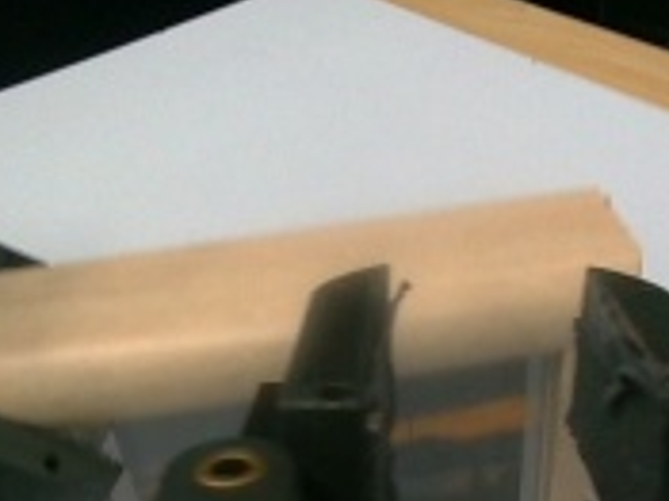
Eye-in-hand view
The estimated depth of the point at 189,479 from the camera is 0.070 m.
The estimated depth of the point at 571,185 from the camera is 0.371 m.
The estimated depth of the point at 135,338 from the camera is 0.137 m.
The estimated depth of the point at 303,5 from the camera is 0.561 m.
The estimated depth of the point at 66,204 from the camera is 0.399 m.
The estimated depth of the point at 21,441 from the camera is 0.134 m.
